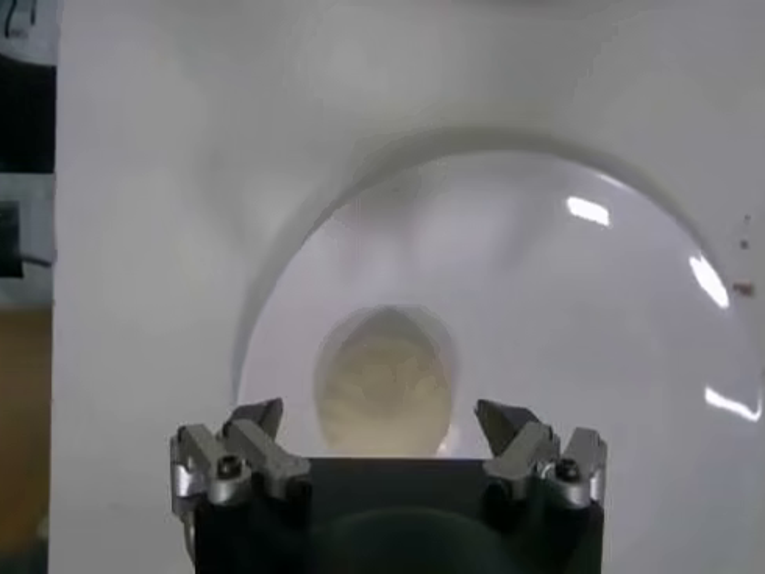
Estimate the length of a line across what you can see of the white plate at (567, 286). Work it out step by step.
True size ≈ 29.4 cm
Opposite edges: (296, 254), (762, 431)
Apparent size = √((762 - 296)² + (431 - 254)²) = 498 px
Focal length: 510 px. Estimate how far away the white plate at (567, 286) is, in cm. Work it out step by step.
Depth = focal length × true size / apparent size = 510 × 29.4 / 498 = 30.1 cm
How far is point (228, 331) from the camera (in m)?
0.308
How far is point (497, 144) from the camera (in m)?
0.316
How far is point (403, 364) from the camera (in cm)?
31.0
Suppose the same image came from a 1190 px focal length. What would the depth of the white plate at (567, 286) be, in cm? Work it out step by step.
Depth = focal length × true size / apparent size = 1190 × 29.4 / 498 = 70.3 cm
